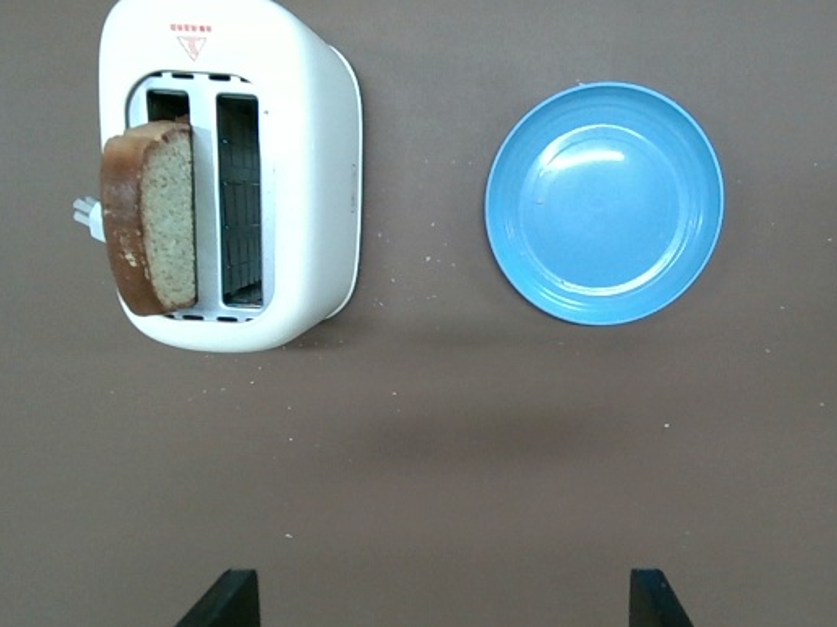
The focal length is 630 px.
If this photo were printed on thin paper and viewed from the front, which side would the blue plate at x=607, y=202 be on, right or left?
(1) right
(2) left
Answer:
(1) right
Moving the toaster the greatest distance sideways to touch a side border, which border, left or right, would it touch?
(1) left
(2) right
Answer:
(2) right
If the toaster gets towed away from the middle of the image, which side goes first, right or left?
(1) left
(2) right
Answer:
(1) left
